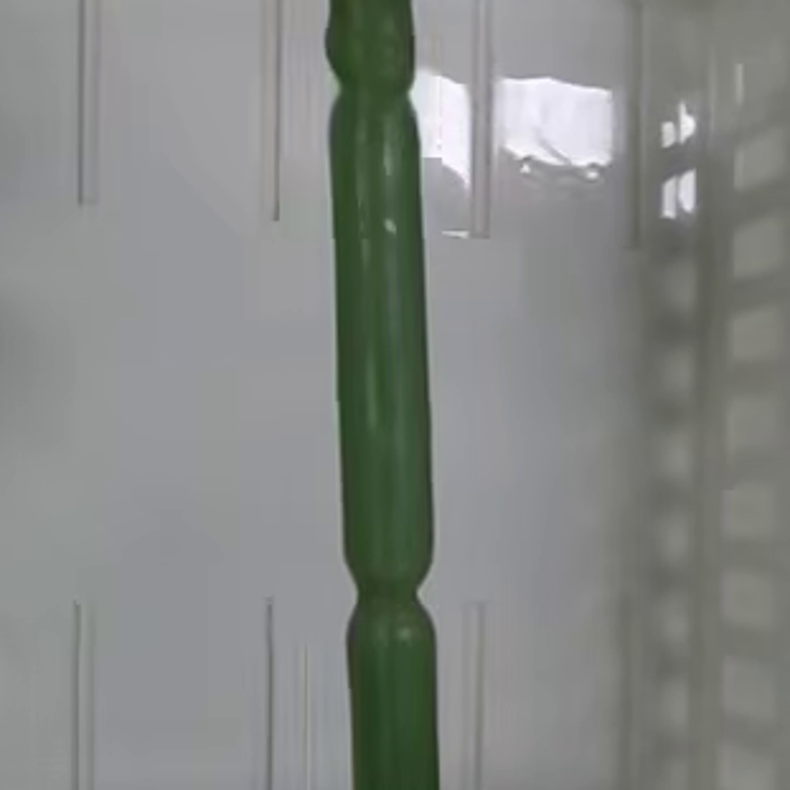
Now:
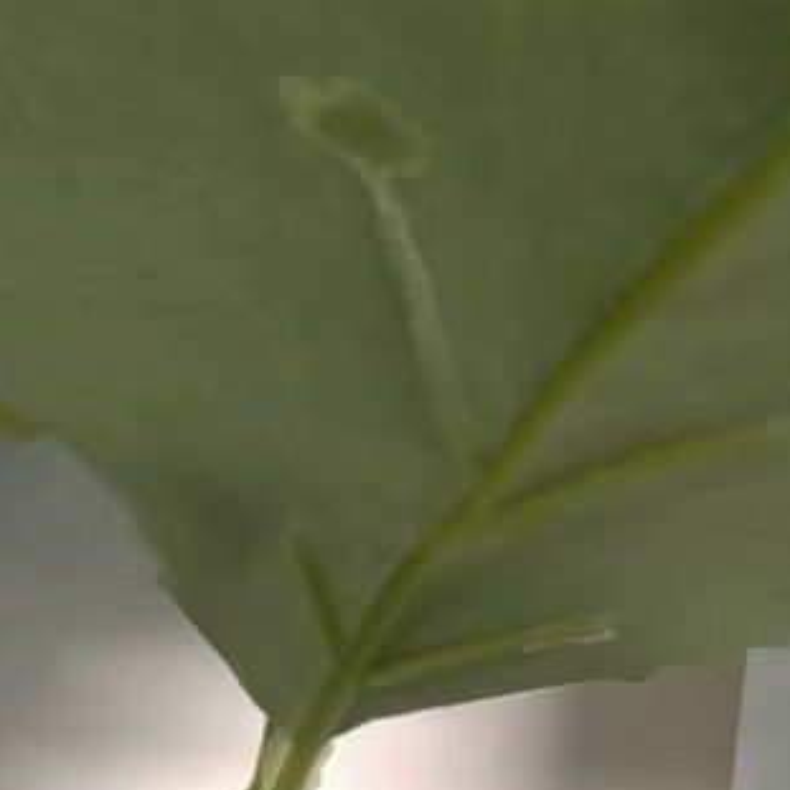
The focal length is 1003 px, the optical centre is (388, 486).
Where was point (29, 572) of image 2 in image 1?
out of view
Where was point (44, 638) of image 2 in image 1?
out of view
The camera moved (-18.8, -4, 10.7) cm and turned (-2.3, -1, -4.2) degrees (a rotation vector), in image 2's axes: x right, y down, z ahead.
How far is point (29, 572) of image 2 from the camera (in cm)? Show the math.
Match in image 1: out of view, so can't triangulate
Depth by eye ≈ 12.5 cm
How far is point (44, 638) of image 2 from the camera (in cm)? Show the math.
Match in image 1: out of view, so can't triangulate
Depth by eye ≈ 12.6 cm
